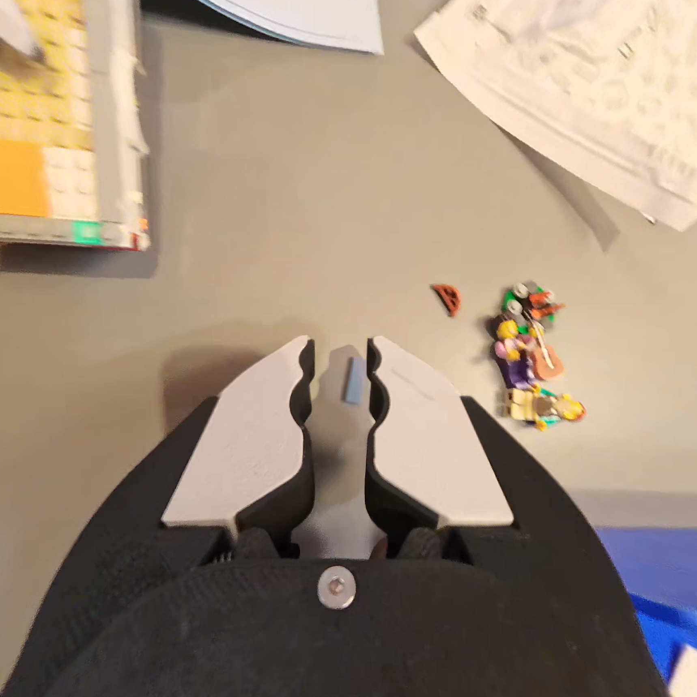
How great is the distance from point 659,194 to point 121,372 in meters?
0.29

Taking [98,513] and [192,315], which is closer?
[98,513]

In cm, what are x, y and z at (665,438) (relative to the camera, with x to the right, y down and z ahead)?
(19.1, 5.6, 19.8)

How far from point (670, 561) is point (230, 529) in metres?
0.17

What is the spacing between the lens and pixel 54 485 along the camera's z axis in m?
0.14

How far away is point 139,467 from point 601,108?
1.043 ft

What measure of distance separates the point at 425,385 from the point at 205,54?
8.98 inches

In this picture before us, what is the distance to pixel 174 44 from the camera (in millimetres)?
191

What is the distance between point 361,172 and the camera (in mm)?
197

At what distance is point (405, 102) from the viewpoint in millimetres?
212

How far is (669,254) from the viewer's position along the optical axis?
22.6cm

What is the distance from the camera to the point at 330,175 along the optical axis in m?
0.19

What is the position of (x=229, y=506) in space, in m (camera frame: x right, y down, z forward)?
(-0.024, 0.032, 0.064)

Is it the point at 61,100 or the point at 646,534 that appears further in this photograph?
the point at 646,534

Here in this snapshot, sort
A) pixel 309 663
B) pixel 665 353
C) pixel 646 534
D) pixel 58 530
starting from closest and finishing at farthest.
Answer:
pixel 309 663 → pixel 58 530 → pixel 646 534 → pixel 665 353

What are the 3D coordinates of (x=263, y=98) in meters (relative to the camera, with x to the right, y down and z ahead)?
(-0.050, -0.143, 0.195)

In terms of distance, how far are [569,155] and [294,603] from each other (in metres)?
0.26

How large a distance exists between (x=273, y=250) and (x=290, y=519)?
5.61 inches

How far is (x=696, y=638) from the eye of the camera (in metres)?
0.17

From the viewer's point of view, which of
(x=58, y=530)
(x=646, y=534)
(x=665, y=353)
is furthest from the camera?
(x=665, y=353)

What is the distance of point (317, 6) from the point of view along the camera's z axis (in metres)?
0.21

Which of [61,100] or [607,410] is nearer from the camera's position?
[61,100]

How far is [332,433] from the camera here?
6.47 inches
